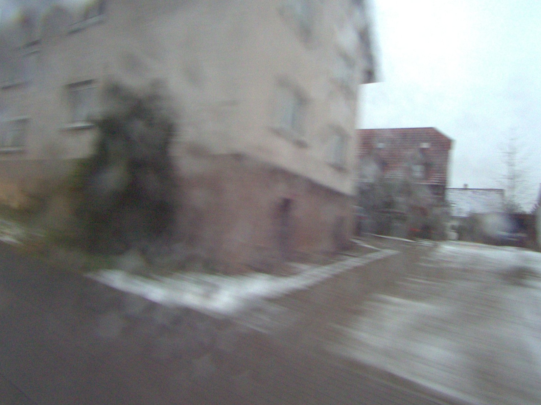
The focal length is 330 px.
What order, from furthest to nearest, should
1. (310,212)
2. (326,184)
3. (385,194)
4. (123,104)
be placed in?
(385,194) > (326,184) > (310,212) > (123,104)

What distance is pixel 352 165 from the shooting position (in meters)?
14.0

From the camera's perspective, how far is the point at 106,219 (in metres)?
5.76

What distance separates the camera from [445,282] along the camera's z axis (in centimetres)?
801

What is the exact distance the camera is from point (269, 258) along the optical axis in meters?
7.54

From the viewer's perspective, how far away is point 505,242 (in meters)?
22.7

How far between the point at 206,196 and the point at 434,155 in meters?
25.2

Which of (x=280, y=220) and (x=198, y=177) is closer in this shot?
(x=198, y=177)

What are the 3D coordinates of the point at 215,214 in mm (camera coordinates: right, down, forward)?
(-1153, 250, 7155)

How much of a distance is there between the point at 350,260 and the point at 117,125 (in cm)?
742

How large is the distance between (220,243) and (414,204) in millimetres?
16032

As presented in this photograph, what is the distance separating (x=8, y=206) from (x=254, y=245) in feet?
30.8

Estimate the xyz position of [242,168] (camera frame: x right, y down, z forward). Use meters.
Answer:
(-0.57, -0.70, 7.10)

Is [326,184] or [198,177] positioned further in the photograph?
[326,184]

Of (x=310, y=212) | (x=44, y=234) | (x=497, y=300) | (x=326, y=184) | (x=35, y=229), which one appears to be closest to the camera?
(x=497, y=300)

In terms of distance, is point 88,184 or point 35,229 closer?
point 88,184

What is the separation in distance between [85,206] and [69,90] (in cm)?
682

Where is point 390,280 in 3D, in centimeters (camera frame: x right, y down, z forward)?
(287, 180, 778)

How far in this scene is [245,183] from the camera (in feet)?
23.7

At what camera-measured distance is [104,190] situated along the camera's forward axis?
5835mm

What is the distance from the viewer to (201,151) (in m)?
7.72

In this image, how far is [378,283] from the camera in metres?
7.45

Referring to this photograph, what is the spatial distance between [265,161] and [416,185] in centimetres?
1589
